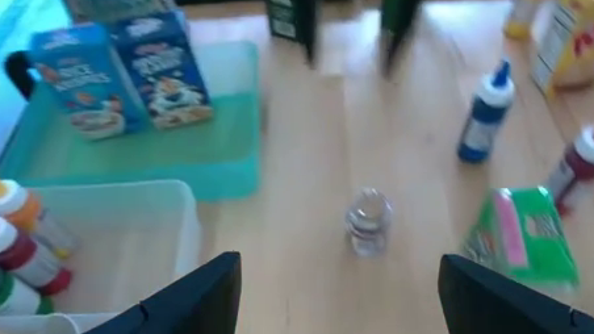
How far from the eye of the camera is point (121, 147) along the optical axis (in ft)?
1.677

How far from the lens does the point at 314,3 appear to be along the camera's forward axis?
261 mm

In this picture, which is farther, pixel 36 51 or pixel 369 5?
pixel 369 5

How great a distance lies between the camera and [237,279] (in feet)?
0.330

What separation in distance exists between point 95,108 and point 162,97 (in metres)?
0.077

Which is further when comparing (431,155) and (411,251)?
(431,155)

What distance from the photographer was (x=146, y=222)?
440mm

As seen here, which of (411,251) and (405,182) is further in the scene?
(405,182)

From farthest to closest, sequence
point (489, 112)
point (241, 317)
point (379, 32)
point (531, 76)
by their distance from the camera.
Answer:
point (379, 32), point (531, 76), point (489, 112), point (241, 317)

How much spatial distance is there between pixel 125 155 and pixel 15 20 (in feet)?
7.861

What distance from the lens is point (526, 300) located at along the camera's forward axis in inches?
2.98

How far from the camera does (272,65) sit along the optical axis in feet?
1.927

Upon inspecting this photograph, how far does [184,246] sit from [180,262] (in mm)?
15

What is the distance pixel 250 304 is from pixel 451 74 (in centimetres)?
38.2

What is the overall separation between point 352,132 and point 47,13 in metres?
2.472

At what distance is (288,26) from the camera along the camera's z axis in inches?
23.61

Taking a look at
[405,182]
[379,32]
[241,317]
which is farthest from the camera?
[379,32]

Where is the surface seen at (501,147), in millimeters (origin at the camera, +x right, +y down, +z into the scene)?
(225, -21, 468)

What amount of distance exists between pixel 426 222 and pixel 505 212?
140mm

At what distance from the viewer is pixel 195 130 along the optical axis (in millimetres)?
521

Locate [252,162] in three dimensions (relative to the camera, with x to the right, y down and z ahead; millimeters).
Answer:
(-42, -4, 410)

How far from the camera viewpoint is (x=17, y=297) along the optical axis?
1.117 ft

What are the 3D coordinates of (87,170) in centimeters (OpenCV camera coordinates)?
(-24.3, 0.4, 49.2)
